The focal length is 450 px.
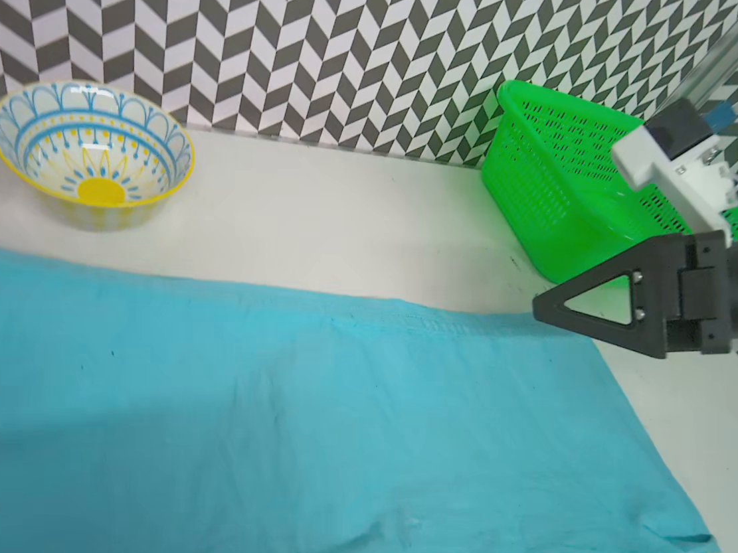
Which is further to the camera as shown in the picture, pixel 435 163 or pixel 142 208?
pixel 435 163

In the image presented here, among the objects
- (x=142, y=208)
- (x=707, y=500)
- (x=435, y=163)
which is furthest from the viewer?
(x=435, y=163)

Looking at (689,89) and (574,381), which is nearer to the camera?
(574,381)

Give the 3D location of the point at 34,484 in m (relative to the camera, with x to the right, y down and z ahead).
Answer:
(-0.171, 0.100, 0.197)

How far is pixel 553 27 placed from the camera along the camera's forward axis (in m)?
0.588

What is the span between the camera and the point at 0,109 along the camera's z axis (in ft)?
0.954

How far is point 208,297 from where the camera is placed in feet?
1.037

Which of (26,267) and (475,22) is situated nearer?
(26,267)

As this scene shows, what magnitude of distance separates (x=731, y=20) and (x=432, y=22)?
0.463 m

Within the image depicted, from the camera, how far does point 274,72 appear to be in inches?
18.06

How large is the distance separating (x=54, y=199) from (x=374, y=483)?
0.931 feet

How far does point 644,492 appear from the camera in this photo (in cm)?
37.3

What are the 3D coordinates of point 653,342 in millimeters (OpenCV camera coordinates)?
(165, 38, 292)

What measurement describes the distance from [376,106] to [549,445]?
0.383 metres

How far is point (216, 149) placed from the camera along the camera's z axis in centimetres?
45.4

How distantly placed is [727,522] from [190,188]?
54.6 centimetres

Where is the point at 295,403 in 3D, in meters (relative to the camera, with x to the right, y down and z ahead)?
(-0.051, 0.082, 0.296)

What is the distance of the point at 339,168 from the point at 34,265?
344 millimetres

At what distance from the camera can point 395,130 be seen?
1.915 feet

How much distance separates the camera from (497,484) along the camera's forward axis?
32.1 centimetres

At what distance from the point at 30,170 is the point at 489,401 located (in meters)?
0.389

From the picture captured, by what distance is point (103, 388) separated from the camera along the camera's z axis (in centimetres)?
24.1

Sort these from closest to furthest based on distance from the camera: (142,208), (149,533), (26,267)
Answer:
(149,533) → (26,267) → (142,208)
